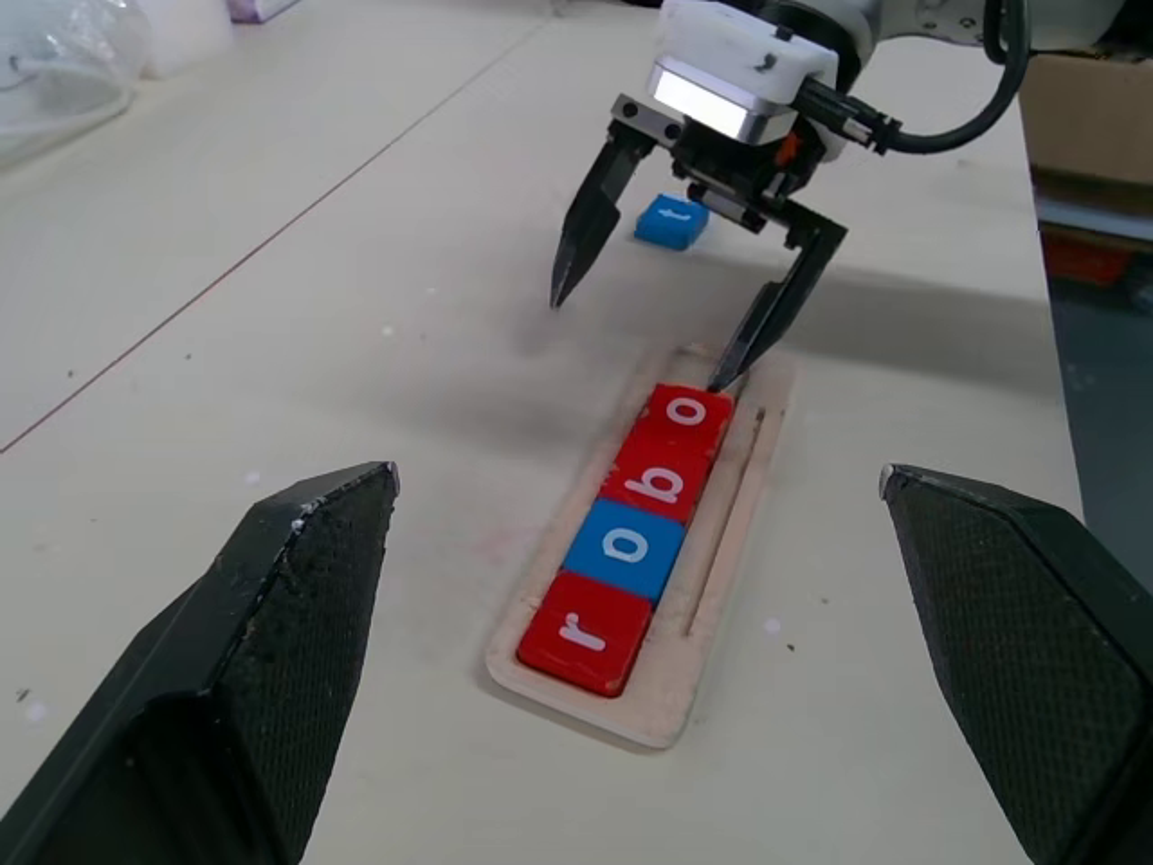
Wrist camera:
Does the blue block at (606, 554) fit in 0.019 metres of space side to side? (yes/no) no
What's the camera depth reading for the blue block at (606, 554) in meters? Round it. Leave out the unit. 0.22
